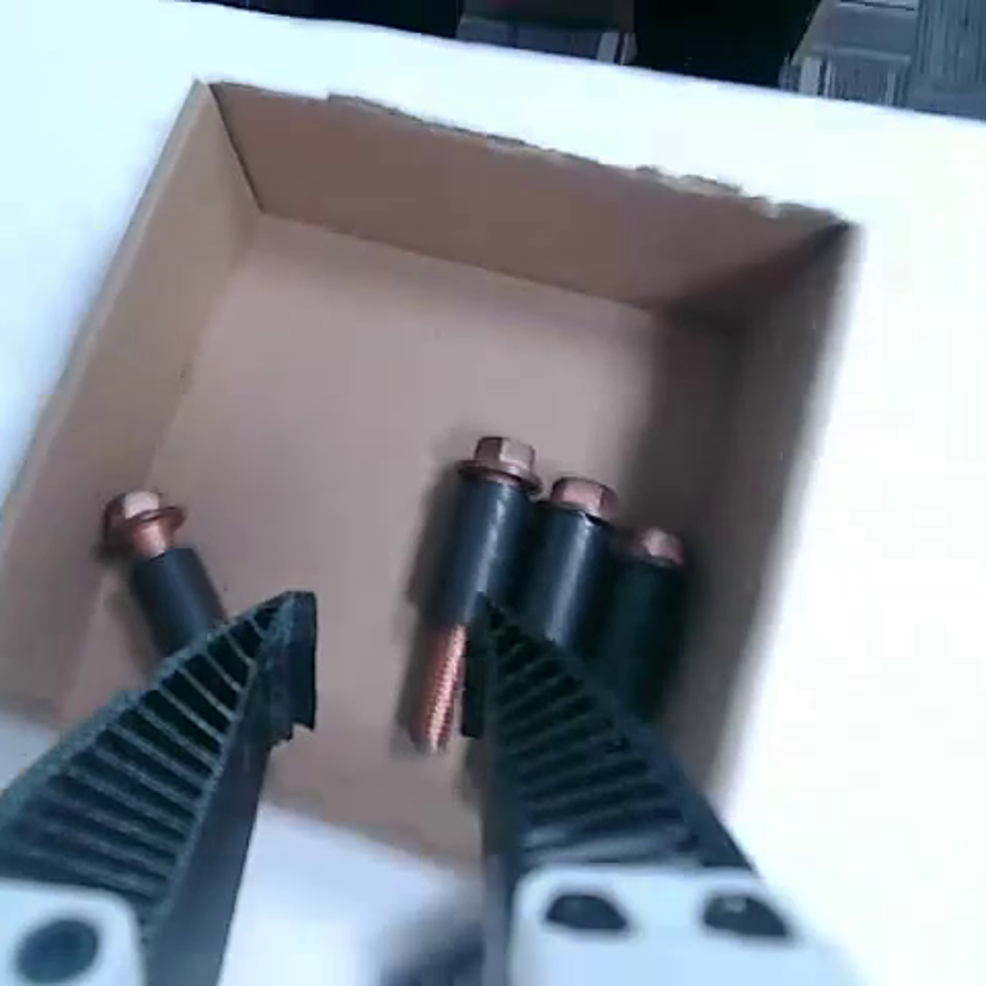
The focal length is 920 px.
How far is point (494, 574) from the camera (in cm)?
21.3
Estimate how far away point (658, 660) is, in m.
0.205
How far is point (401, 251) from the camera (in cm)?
25.4
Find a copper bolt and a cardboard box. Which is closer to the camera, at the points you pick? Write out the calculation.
Copper bolt: at (142, 524), depth ≈ 22.3 cm
Cardboard box: at (352, 288), depth ≈ 25.2 cm
Comparison: 22.3 < 25.2
Closer to the camera: copper bolt
